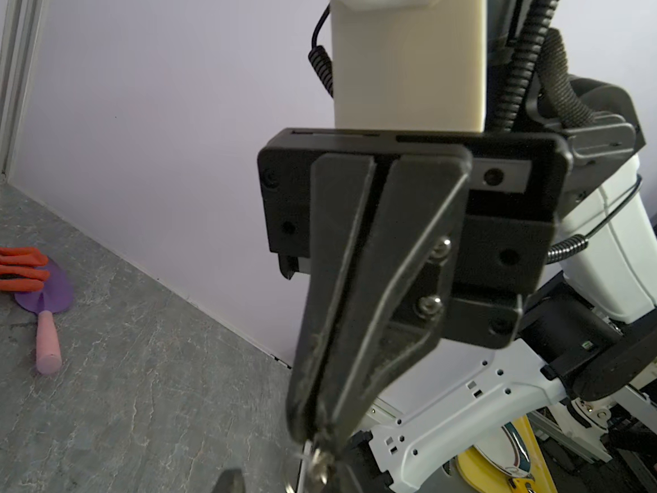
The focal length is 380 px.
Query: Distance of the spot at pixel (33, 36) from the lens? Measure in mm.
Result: Its depth is about 604 mm.
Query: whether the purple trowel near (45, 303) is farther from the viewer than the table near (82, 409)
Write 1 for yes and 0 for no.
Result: 1
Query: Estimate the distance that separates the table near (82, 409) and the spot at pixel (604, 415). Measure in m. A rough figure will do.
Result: approx 1.32 m
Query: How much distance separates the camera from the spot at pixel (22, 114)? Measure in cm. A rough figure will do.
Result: About 65 cm.
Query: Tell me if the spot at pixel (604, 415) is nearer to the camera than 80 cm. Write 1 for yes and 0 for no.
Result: 0
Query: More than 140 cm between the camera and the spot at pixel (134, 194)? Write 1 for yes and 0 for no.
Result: 0
